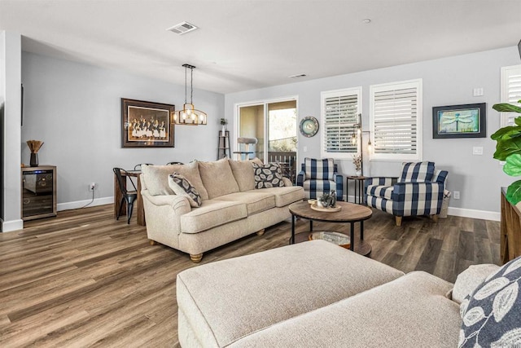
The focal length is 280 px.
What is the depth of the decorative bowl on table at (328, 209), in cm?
291.1
